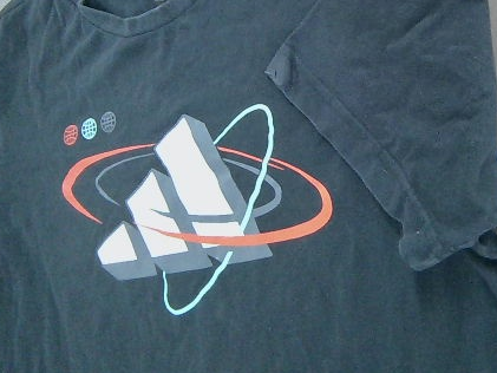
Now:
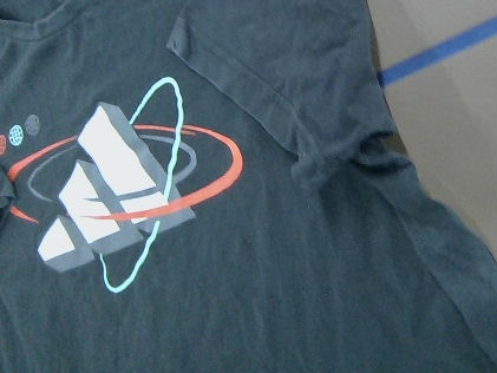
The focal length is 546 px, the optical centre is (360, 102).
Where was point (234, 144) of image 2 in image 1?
[325, 190]
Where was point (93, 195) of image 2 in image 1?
[164, 209]
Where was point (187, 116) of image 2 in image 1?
[277, 149]
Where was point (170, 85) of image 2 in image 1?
[263, 113]
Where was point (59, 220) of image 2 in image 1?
[124, 226]
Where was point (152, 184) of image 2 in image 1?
[230, 211]
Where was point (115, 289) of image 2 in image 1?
[174, 311]
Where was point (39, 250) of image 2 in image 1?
[99, 252]
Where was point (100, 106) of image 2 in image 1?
[184, 119]
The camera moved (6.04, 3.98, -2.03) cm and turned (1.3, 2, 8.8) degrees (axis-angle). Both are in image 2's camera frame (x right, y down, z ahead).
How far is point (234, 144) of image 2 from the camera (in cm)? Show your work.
Match in image 1: (325, 190)
Lens distortion: small
Without the rotation = (325, 190) rotated by (-1.3, -2, -8.8) degrees = (321, 209)
Shift in x = 321 − 234 = 87 px
Pixels from centre = 321 − 360 = -39 px
Depth = (focal length × move right − pixels from centre × move ahead) ÷ shift = (546 × 6.04 − (-39) × (-2.03)) ÷ 87 = (3297.84 − 79.17) ÷ 87 = 3218.67 ÷ 87 = 37.0 cm
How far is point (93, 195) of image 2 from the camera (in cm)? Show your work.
Match in image 1: (164, 209)
Lens distortion: small
Without the rotation = (164, 209) rotated by (-1.3, -2, -8.8) degrees = (161, 254)
Shift in x = 161 − 93 = 68 px
Pixels from centre = 161 − 360 = -199 px
Depth = (focal length × move right − pixels from centre × move ahead) ÷ shift = (546 × 6.04 − (-199) × (-2.03)) ÷ 68 = (3297.84 − 403.97) ÷ 68 = 2893.87 ÷ 68 = 42.6 cm
